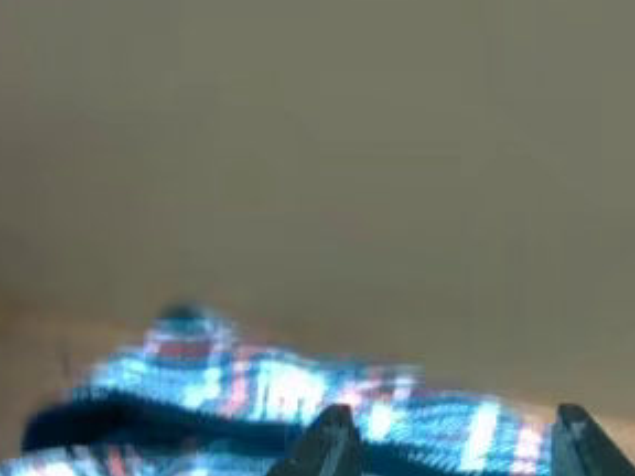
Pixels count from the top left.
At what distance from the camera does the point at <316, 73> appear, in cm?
Maybe 23.2 cm.
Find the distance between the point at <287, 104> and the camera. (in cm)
Looks like 24.5 cm.
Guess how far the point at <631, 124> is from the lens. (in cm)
20.2 cm, roughly.
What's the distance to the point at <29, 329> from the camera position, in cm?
40.5 cm or so.
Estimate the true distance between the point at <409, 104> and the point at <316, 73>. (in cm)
Roughly 3.1 cm.
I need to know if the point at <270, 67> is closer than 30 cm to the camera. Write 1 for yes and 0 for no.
1
